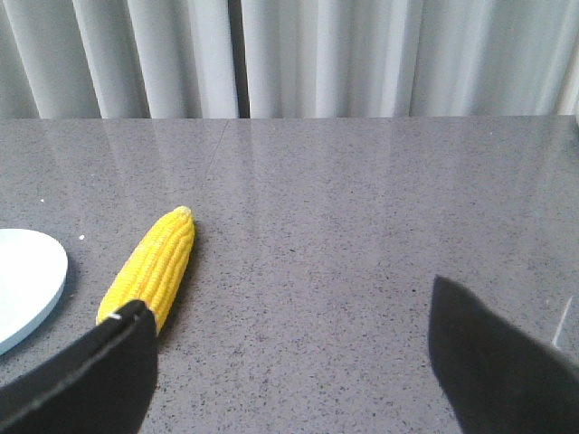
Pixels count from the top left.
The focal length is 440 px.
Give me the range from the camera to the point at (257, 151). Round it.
It's 26 in away.

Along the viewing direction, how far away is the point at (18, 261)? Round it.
Around 18 in.

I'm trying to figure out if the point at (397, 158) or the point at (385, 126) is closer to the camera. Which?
The point at (397, 158), it seems.

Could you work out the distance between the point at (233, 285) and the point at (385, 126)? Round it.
It comes to 17 in.

